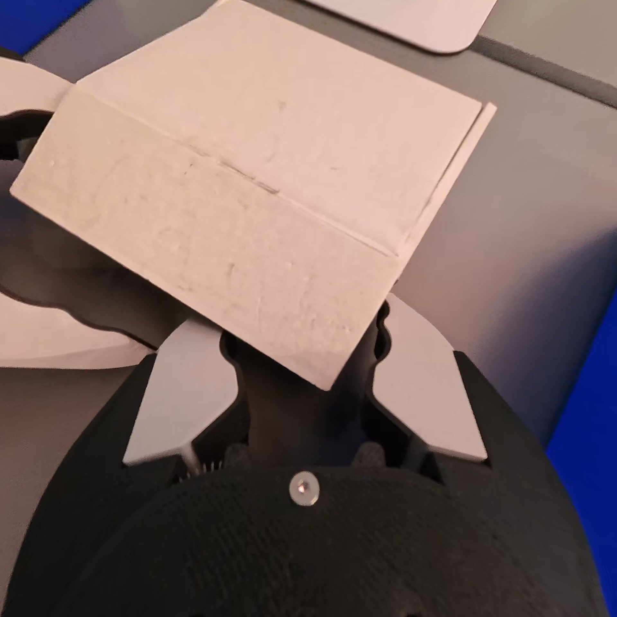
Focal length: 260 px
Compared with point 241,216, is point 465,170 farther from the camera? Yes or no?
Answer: Yes
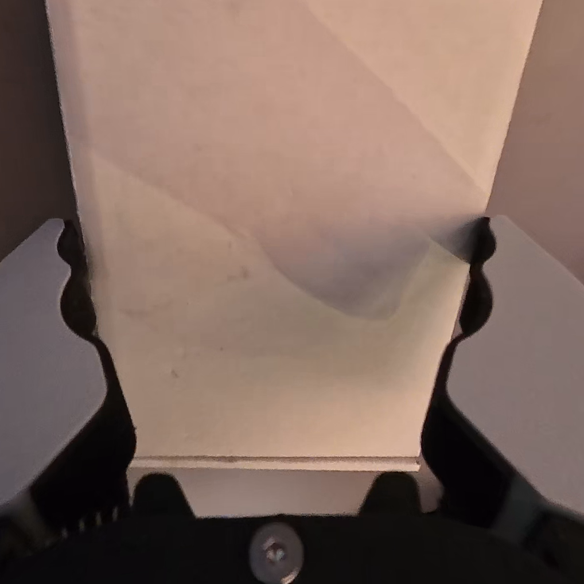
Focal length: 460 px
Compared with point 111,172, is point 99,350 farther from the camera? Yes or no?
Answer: No
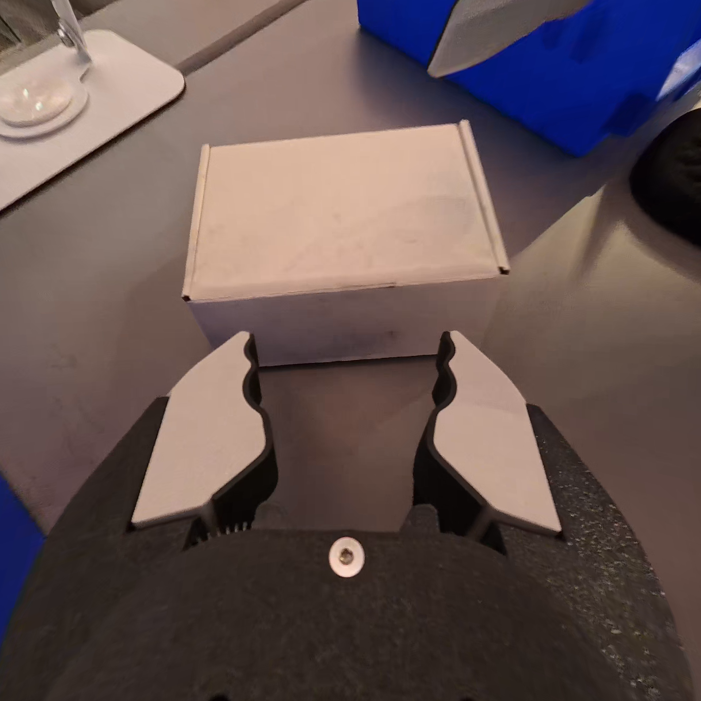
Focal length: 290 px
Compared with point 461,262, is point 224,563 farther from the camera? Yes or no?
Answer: No
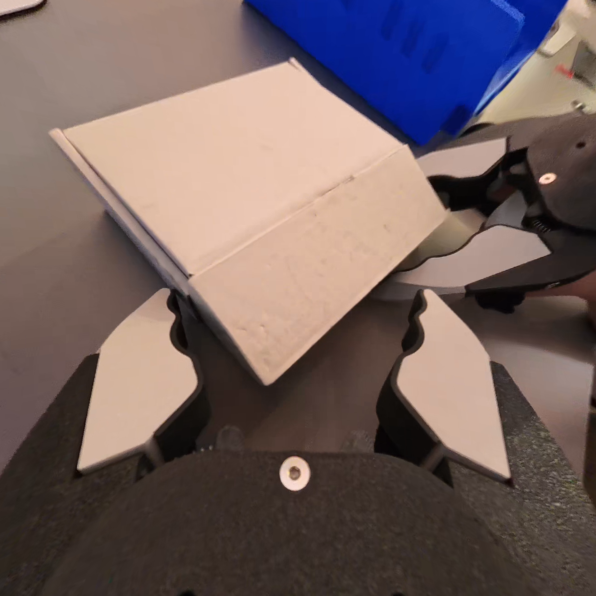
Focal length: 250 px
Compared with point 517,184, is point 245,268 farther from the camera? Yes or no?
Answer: No
